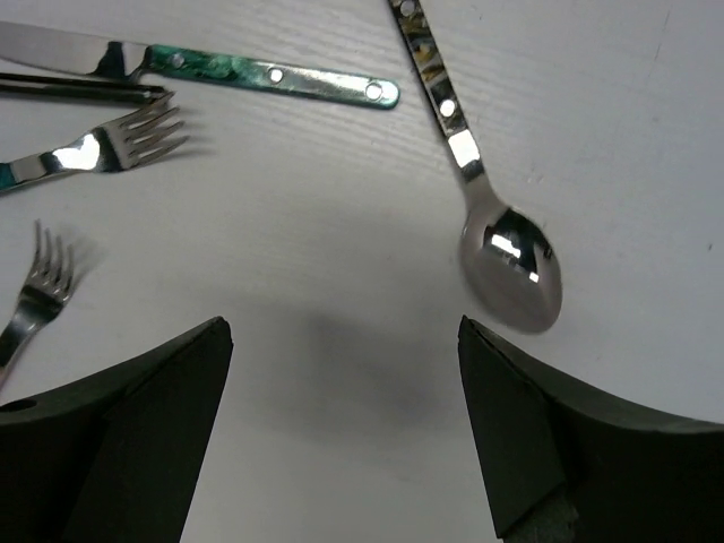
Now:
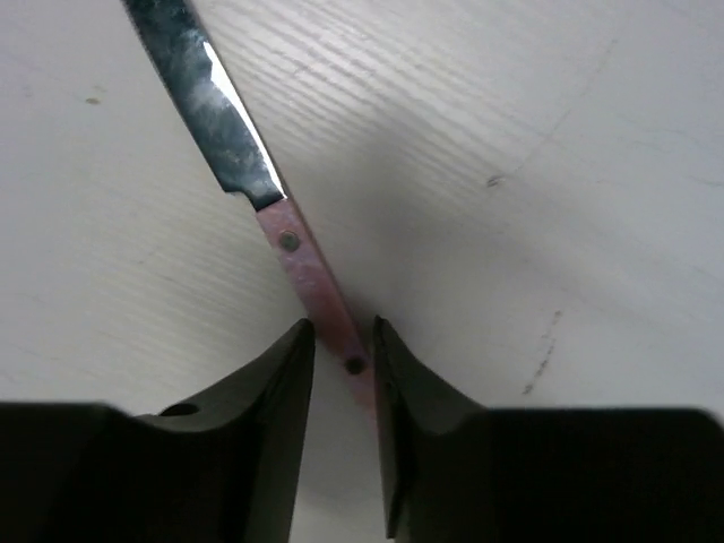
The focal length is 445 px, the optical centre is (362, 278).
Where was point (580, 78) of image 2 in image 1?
out of view
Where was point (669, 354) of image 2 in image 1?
out of view
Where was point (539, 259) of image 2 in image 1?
out of view
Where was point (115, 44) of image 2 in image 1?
out of view
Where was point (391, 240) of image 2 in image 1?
out of view
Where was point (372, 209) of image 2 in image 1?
out of view
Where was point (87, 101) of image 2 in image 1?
out of view
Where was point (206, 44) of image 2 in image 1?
out of view
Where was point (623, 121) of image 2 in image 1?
out of view
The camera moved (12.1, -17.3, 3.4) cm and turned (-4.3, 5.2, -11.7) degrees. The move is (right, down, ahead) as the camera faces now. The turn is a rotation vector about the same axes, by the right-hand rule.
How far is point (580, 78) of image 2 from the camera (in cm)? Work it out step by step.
Same point in image 1: out of view, so can't triangulate
Depth ~ 12.5 cm
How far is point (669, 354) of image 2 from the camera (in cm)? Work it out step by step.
Same point in image 1: out of view, so can't triangulate
Depth ~ 15.0 cm
